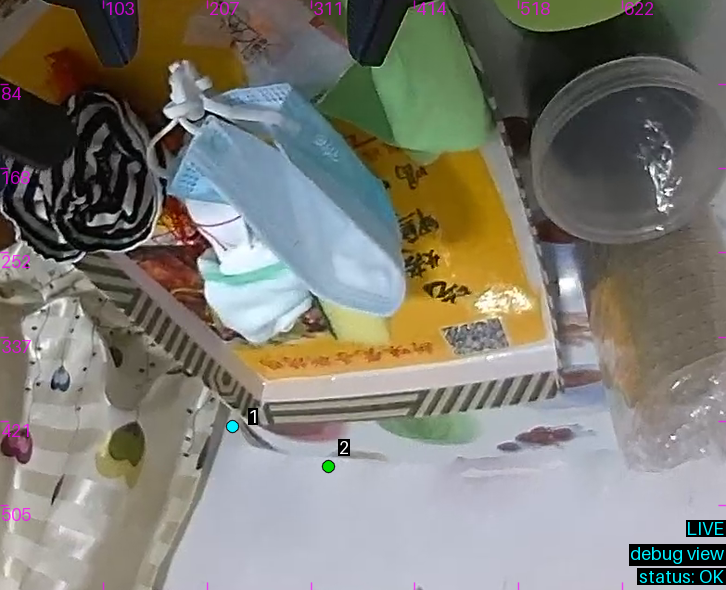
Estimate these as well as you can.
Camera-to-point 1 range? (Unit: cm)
71.2
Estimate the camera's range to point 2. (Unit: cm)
63.0
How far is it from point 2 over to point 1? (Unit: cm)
15.4
